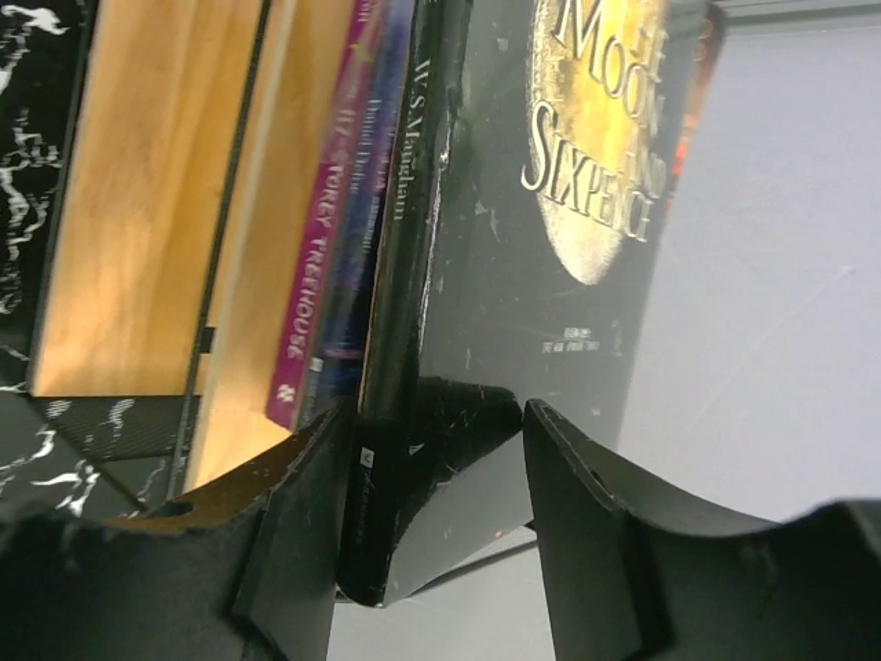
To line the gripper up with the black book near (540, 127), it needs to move 2.6 centimetres right.
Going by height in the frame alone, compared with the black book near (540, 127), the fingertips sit lower.
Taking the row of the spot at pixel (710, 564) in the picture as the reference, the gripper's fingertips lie above it.
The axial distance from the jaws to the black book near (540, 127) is 4.6 centimetres.
